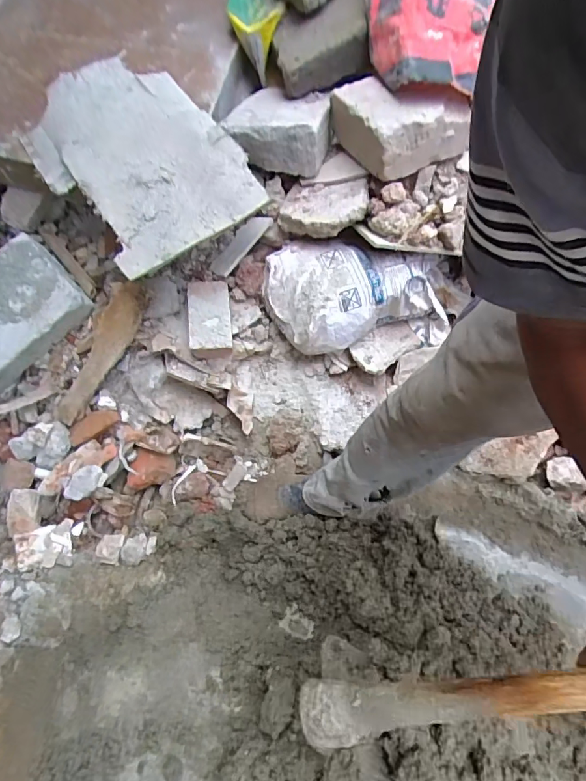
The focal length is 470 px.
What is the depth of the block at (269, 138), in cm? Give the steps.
Edges: (220, 124), (330, 124)
Physical size ≈ 22.8 cm
Size in the image = 330 − 220 = 110 px
Distance = focal length × physical size ÷ size in the image = 470 × 22.8 ÷ 110 = 97.4 cm
